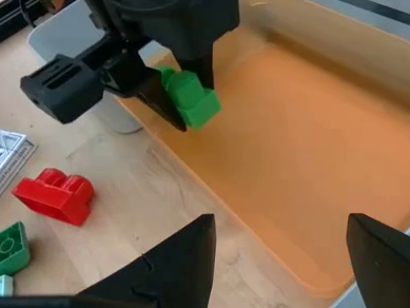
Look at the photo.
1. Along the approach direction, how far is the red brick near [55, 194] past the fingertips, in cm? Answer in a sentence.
Only counting the approach direction, the red brick near [55, 194] is forward of the fingertip plane by 16.9cm.
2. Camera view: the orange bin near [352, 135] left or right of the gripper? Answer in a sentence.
To line up with the orange bin near [352, 135], the gripper must shift right.
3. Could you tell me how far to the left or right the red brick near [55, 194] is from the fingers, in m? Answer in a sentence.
The left/right gap between the gripper fingers and the red brick near [55, 194] measures 0.178m to the left.
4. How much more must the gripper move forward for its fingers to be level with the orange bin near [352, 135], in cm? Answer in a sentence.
Moving straight along its axis, the tool tip reaches the level of the orange bin near [352, 135] after 19.0cm.
